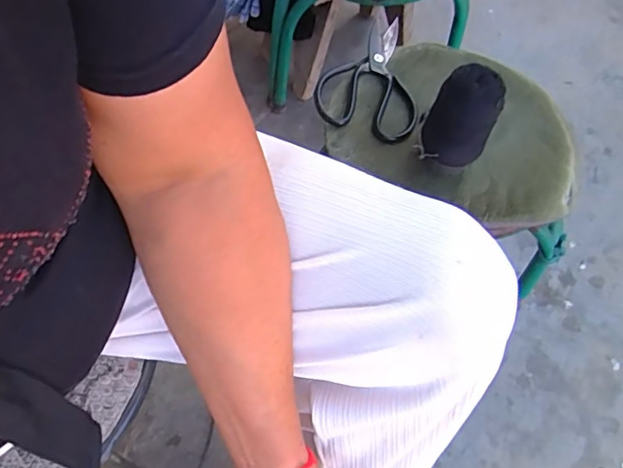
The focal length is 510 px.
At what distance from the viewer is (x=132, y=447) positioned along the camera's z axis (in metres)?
0.630

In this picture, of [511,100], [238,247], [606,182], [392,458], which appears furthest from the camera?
[606,182]

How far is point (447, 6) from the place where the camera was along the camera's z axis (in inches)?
40.98

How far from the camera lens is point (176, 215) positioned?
0.844 feet

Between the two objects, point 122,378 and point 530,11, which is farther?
point 530,11

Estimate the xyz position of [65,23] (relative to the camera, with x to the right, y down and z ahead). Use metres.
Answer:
(-0.069, -0.059, 0.142)

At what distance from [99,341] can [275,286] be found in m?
0.107

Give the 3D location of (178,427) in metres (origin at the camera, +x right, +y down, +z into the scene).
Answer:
(-0.168, 0.244, 0.643)

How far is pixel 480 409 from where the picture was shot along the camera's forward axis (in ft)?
2.209

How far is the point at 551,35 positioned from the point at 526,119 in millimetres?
581

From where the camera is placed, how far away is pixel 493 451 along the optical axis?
2.127 ft

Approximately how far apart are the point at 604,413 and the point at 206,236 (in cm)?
65.0

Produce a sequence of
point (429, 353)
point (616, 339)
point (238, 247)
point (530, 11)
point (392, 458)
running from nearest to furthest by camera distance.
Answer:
point (238, 247) < point (429, 353) < point (392, 458) < point (616, 339) < point (530, 11)

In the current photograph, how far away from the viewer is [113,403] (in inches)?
14.97

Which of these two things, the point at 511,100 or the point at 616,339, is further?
the point at 616,339

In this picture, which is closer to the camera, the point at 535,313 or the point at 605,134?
the point at 535,313

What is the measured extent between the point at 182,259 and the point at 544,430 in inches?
23.29

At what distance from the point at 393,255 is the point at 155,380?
478 mm

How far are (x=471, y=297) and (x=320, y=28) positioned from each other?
0.653m

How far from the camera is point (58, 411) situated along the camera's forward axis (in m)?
0.267

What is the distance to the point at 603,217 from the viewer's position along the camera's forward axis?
0.837 metres

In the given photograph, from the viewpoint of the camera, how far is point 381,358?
30.1 cm

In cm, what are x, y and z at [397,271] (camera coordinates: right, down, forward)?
(4.8, 2.1, 28.7)
